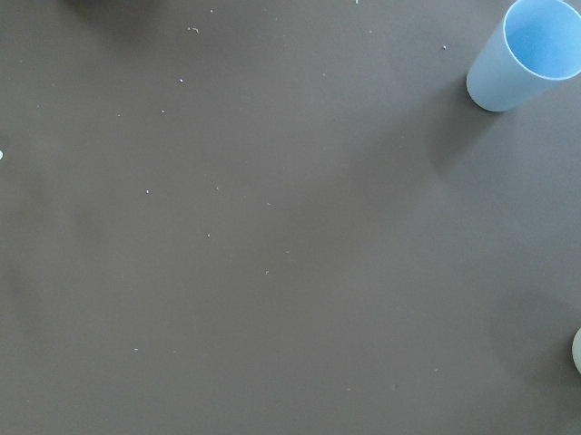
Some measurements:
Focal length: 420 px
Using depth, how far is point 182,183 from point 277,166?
Straight line: 8.5 cm.
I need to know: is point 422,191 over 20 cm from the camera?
Yes
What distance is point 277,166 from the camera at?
It's 38.4 cm away.
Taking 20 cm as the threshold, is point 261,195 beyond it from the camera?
Yes
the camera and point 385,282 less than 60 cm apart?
Yes
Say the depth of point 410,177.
Roughly 39.2 cm from the viewpoint.
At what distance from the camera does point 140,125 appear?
Around 38.1 cm.
